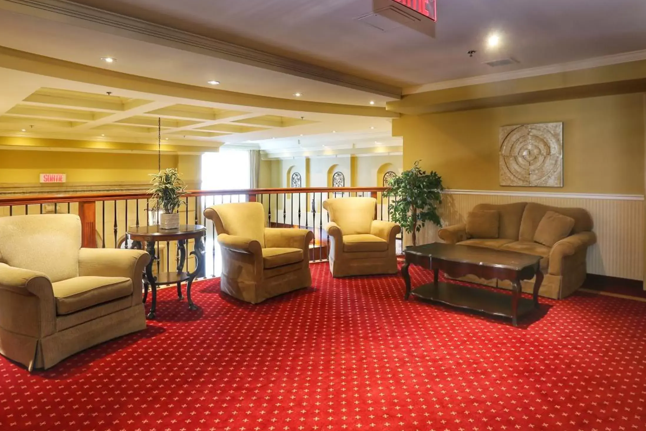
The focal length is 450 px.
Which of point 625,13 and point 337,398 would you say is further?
point 625,13

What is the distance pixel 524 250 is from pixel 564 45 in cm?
219

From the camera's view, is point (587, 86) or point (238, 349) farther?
point (587, 86)

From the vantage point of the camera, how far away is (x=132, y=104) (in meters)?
8.18

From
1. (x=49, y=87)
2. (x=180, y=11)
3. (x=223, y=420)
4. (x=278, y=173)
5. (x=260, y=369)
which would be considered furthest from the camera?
(x=278, y=173)

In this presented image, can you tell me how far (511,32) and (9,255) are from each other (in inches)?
179

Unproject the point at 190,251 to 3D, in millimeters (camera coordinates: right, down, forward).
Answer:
(-3282, 909, 11730)

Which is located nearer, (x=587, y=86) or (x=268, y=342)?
(x=268, y=342)

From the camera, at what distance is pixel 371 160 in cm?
1518

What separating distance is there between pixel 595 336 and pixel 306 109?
524cm

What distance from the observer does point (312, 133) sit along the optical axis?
37.8 ft

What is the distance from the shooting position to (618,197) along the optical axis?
5265 mm

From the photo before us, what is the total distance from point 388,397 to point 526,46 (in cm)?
378

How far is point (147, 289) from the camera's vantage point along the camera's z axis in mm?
4731

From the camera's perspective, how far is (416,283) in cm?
562

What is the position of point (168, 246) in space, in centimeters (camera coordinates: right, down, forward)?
(-143, 30, 440)

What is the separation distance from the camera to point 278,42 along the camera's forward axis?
471cm

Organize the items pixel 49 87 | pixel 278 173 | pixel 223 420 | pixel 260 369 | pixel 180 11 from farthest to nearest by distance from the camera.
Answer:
pixel 278 173
pixel 49 87
pixel 180 11
pixel 260 369
pixel 223 420

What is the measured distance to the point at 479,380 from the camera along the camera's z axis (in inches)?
113

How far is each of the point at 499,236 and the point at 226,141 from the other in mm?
9382

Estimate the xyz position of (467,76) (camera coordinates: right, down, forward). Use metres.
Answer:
(1.90, -1.83, 5.90)

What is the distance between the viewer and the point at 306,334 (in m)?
3.84

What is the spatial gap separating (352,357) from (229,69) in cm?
344
